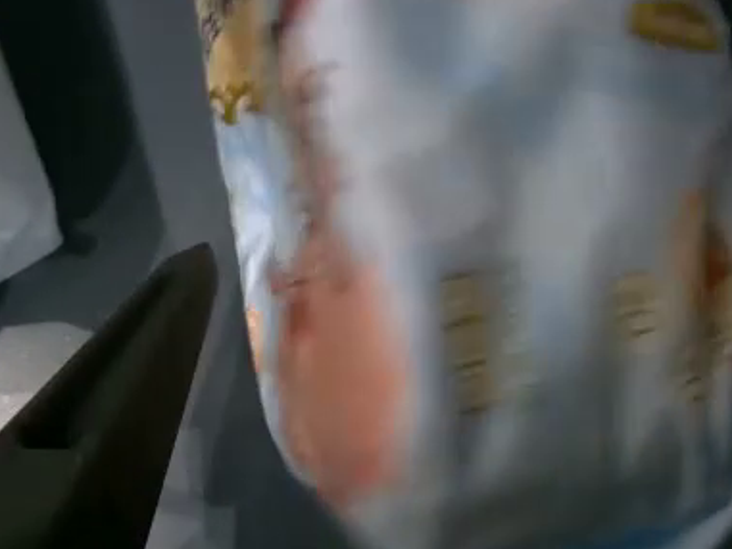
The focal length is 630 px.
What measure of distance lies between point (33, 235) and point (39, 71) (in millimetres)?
47

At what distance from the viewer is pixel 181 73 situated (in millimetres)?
174

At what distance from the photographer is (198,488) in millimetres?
156

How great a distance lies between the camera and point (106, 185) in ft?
0.537

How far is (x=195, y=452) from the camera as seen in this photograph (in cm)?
15.8

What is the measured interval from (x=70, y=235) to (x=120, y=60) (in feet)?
0.163

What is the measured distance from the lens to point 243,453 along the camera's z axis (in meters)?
0.161

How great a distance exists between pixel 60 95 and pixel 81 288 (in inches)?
2.03

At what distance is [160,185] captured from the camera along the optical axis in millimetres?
168

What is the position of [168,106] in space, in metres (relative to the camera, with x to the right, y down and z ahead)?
(-0.053, -0.045, 0.172)

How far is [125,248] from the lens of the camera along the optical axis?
16.0cm

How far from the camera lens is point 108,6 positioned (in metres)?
0.174

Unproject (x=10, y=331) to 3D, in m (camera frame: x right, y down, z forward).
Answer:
(-0.083, 0.013, 0.151)

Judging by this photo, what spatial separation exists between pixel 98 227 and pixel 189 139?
3.3 cm
